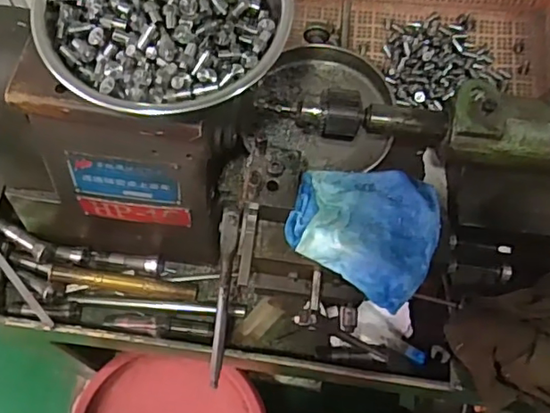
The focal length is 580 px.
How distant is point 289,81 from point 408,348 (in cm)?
31.1

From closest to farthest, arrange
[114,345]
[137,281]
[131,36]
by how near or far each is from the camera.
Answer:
1. [131,36]
2. [137,281]
3. [114,345]

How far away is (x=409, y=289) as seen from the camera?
44.7 centimetres

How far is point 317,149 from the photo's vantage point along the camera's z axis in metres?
0.543

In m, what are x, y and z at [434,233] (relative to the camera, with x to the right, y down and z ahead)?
(0.123, 0.021, 0.464)

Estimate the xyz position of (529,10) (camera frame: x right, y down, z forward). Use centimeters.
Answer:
(32.6, -25.3, 77.7)

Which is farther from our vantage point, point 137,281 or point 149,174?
point 137,281

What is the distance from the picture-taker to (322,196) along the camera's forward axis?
0.465 m

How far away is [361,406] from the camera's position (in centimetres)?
119.1

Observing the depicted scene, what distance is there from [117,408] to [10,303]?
33.3 cm

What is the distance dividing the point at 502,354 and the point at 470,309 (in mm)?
50

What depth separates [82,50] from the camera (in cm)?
36.8

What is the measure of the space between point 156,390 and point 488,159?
25.38 inches

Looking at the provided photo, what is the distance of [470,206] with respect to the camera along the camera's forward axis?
54.9 cm

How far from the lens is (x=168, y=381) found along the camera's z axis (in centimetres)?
91.3

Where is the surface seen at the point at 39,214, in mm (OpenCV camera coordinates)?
(-263, 9, 628)

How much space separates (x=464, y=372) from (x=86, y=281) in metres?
0.403

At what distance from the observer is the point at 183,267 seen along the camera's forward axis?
667mm

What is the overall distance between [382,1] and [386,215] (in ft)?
1.390

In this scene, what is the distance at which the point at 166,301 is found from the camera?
63.8 centimetres

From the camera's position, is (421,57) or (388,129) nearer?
(388,129)

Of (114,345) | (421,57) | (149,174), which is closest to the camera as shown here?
(149,174)
